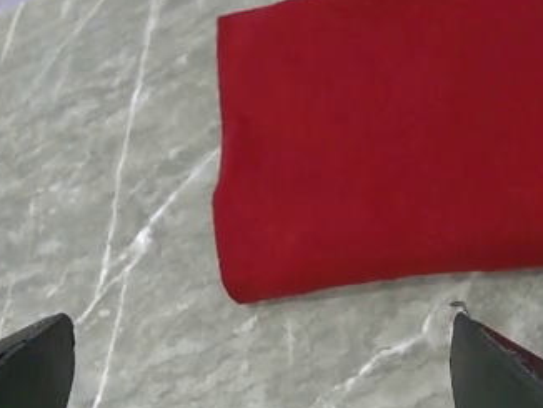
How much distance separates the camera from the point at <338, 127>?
389 mm.
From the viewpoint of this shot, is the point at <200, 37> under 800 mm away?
Yes.
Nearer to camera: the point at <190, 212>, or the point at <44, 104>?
The point at <190, 212>.
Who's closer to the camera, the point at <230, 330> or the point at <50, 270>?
The point at <230, 330>.
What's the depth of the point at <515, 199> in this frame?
332 mm.
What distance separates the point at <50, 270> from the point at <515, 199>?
315 mm.
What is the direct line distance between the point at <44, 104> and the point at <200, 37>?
142 mm.
